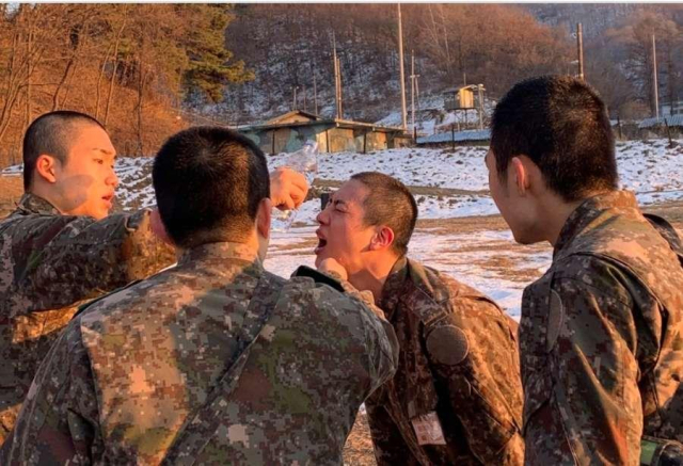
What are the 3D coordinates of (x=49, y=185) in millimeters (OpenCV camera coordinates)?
(-1161, -191, 3154)

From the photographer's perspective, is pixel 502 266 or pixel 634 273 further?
pixel 502 266

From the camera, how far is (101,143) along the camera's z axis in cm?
329

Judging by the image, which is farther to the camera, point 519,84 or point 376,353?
point 519,84

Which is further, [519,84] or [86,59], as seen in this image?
[86,59]

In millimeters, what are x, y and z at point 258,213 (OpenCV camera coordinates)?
(-220, -51, 2109)

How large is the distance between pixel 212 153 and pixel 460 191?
31.9m

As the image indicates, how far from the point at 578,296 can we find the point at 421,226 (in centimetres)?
2205

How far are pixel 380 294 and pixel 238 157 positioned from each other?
132cm

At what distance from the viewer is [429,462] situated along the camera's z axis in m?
2.98

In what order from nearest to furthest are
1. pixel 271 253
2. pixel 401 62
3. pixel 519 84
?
pixel 519 84
pixel 271 253
pixel 401 62

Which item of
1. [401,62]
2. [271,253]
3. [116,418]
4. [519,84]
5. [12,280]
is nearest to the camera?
[116,418]

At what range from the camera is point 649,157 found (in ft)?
119

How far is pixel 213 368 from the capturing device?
183 cm

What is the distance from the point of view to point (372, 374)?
6.55 ft

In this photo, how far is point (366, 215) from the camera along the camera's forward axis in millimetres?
3471

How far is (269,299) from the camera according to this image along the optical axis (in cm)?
194

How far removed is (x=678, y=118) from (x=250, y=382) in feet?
198

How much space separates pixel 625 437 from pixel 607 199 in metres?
0.66

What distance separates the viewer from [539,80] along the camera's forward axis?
2.34 m

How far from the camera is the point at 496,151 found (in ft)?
7.68

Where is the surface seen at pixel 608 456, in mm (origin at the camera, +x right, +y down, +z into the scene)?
(624, 523, 1851)

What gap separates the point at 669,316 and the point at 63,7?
28.0m
